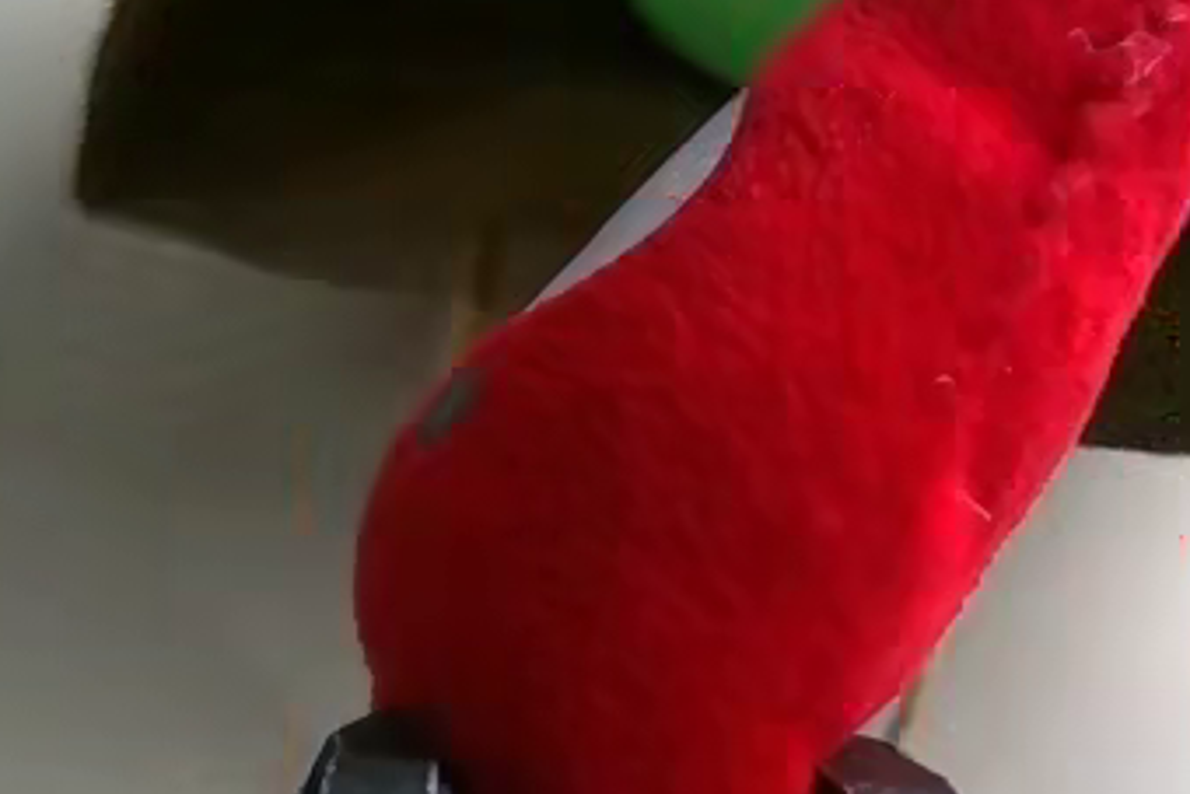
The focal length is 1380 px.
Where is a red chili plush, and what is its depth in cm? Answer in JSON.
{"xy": [705, 501], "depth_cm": 7.8}
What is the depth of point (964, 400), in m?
0.08
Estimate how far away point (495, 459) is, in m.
0.08
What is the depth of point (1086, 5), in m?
0.09
